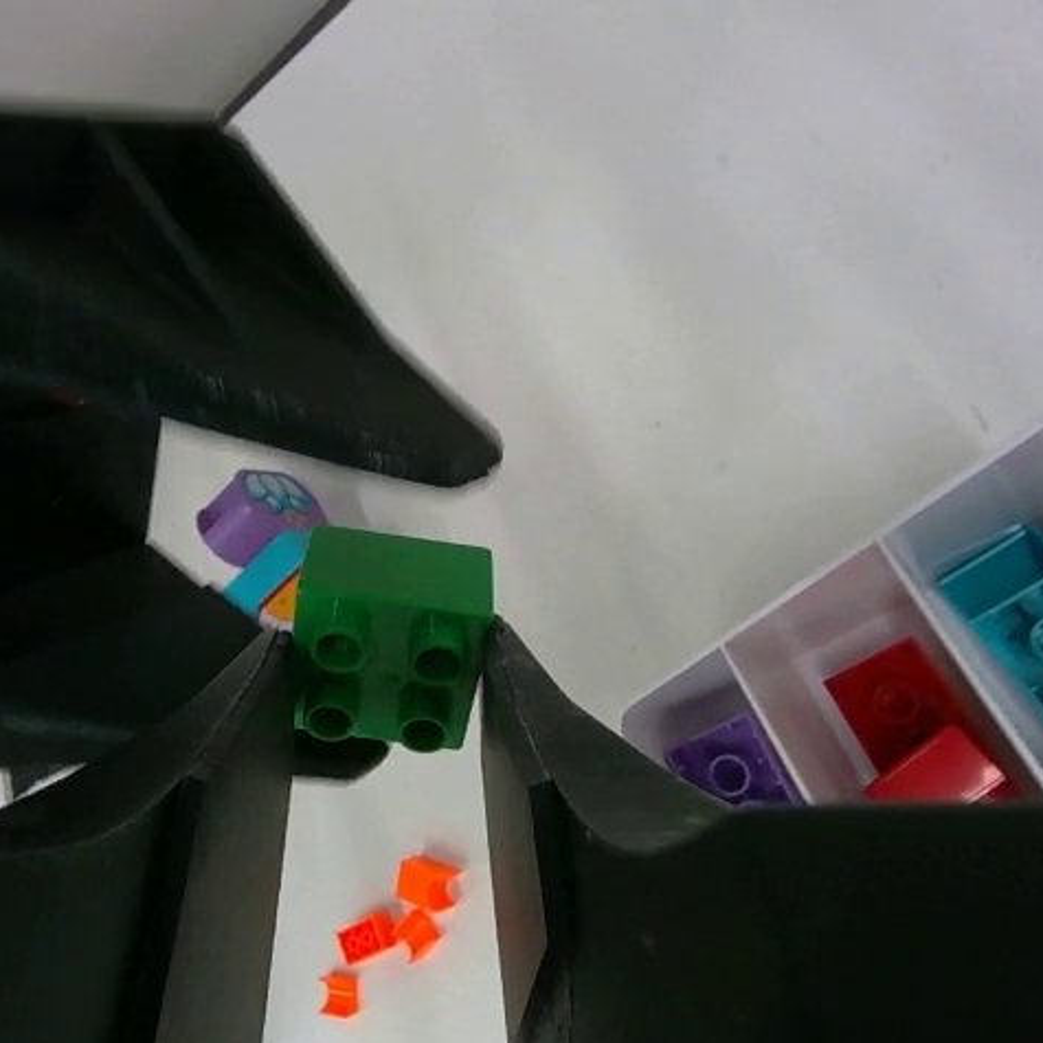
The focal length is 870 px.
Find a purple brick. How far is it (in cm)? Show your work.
Position in the image: (258, 506)
Endpoints: (237, 474), (271, 541)
Size in the image = √((271 − 237)² + (541 − 474)²) = 75 px
True size ≈ 3.6 cm
Distance = focal length × true size / size in the image = 870 × 3.6 / 75 = 41.8 cm
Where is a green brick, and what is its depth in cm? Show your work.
Position in the image: (396, 613)
Endpoints: (376, 739), (405, 539)
Size in the image = √((405 − 376)² + (739 − 539)²) = 202 px
True size ≈ 3.4 cm
Distance = focal length × true size / size in the image = 870 × 3.4 / 202 = 14.6 cm
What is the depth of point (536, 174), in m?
0.41
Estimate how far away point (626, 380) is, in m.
0.37
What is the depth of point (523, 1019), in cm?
9.0
